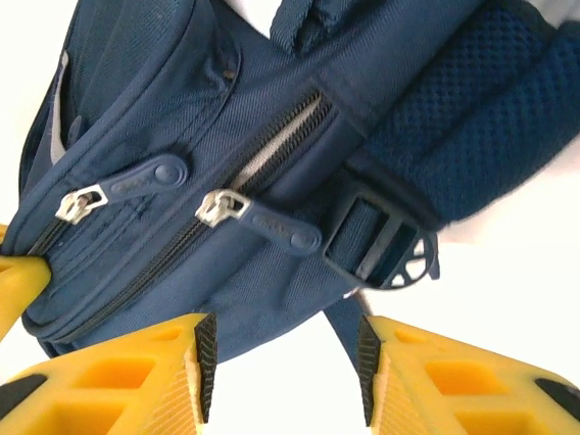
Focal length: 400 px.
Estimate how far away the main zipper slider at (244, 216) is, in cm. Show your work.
True size ≈ 4.3 cm
Edge pixels: (202, 202), (320, 242)
Size in pixels = sqrt((320 - 202)^2 + (242 - 202)^2) = 125 px
Depth = focal length * true size / size in pixels = 400 * 4.3 / 125 = 13.8 cm
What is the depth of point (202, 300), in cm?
16.1
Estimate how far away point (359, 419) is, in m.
0.223
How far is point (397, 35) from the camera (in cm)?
12.9
